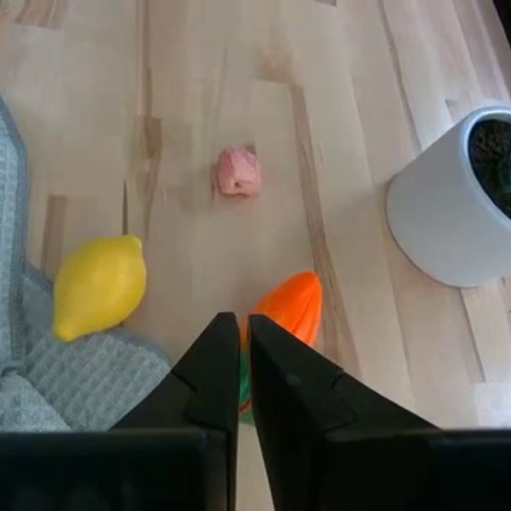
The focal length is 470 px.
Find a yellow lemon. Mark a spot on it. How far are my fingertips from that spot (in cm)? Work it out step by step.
Where the fingertips would meet: at (255, 333), depth ≈ 10.9 cm
Yellow lemon: at (100, 283), depth ≈ 22.1 cm
Forward = object depth - fingertip depth = 22.1 - 10.9 = 11.2 cm
Right of the fingertips ≈ -6.3 cm
Down from the fingertips ≈ -0.5 cm
Distance = sqrt(forward^2 + right^2 + down^2) = sqrt(11.2^2 + (-6.3)^2 + (-0.5)^2) = 12.9 cm
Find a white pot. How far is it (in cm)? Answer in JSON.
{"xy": [464, 243], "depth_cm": 27.7}
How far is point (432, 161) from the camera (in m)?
0.285
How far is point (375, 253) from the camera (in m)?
0.310
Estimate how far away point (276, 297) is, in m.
0.252
